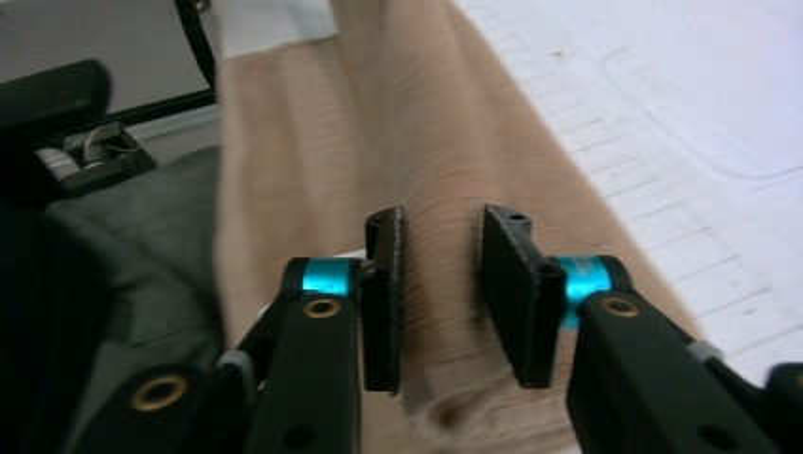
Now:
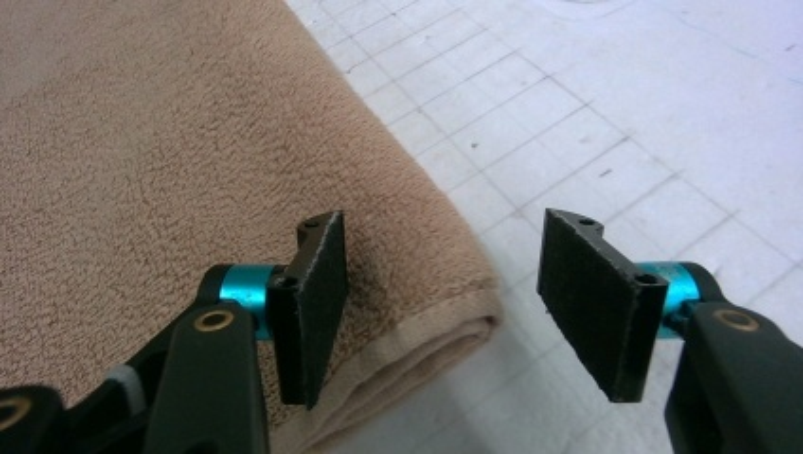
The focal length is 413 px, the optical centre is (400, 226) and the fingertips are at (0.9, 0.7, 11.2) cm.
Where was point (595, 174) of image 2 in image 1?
[740, 312]
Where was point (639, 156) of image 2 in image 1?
[775, 303]
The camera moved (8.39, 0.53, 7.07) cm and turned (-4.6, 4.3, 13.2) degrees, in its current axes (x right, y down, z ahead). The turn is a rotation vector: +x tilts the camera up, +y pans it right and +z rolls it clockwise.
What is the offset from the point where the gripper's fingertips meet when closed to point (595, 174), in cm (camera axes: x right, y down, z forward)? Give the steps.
Match in image 1: (740, 312)
Lens distortion: small
Without the rotation = (740, 312) rotated by (4.6, -4.3, -13.2) degrees = (695, 203)
Disparity in x = 695 − 595 = 100 px
Pixels from centre = 695 − 400 = 295 px
Depth = (focal length × move right − pixels from centre × move ahead) / disparity = (413 × 8.39 − 295 × 7.07) / 100 = (3465.07 − 2085.65) / 100 = 1379.42 / 100 = 13.8 cm
Right of the camera = (x − centre x) × depth / focal length = (595 − 400) × 13.8 / 413 = 6.5 cm
Down from the camera = (y − centre y) × depth / focal length = (174 − 226) × 13.8 / 413 = -1.7 cm
From the fingertips = (right, down, depth) − fingertips = (6.5, -1.7, 13.8) − (0.9, 0.7, 11.2) = (5.6, -2.4, 2.6) cm
Between the fingers? no
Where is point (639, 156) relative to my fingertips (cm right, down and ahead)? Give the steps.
Match in image 1: (775, 303)
Lens distortion: small
Without the rotation = (775, 303) rotated by (4.6, -4.3, -13.2) degrees = (724, 188)
Disparity in x = 724 − 639 = 85 px
Pixels from centre = 724 − 400 = 324 px
Depth = (focal length × move right − pixels from centre × move ahead) / disparity = (413 × 8.39 − 324 × 7.07) / 85 = (3465.07 − 2290.68) / 85 = 1174.39 / 85 = 13.8 cm
Right of the camera = (x − centre x) × depth / focal length = (639 − 400) × 13.8 / 413 = 8.0 cm
Down from the camera = (y − centre y) × depth / focal length = (156 − 226) × 13.8 / 413 = -2.3 cm
From the fingertips = (right, down, depth) − fingertips = (8.0, -2.3, 13.8) − (0.9, 0.7, 11.2) = (7.1, -3.0, 2.6) cm
Between the fingers? no
